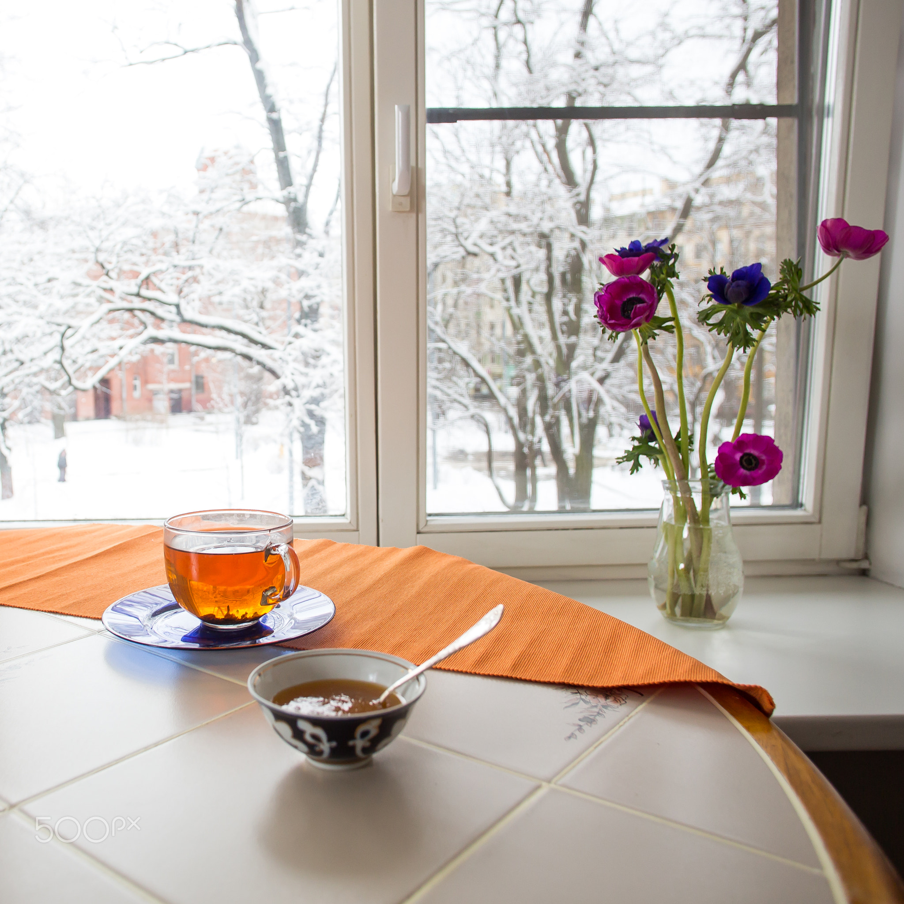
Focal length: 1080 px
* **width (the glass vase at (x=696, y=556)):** 8.9 cm.
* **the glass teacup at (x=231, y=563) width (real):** 9.5 cm.
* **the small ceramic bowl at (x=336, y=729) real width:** 9.0 cm.
